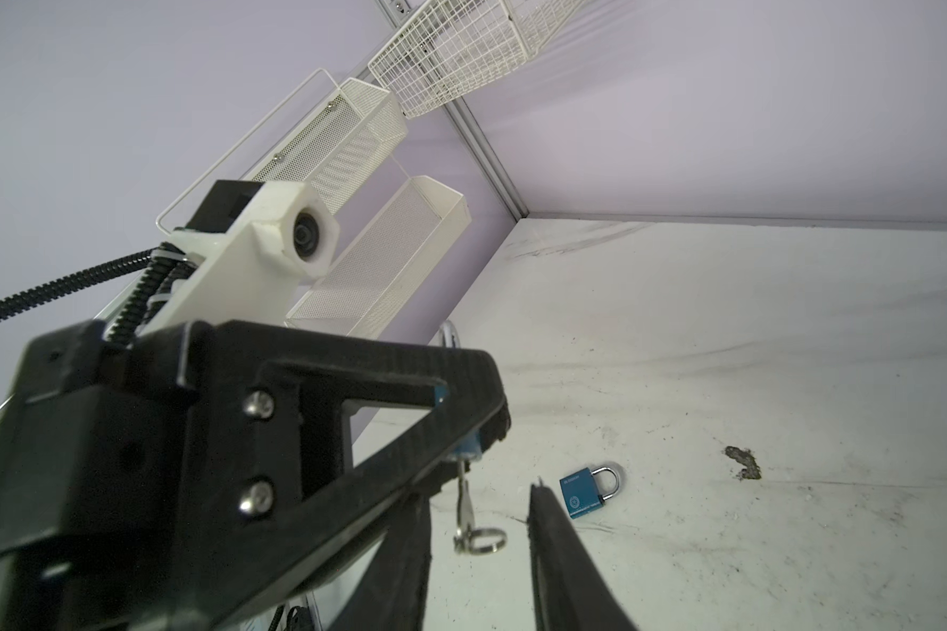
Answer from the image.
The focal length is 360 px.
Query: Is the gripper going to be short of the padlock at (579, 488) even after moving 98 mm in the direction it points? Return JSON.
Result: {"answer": true}
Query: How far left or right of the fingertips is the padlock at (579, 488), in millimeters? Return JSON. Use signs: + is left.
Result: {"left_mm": -111}
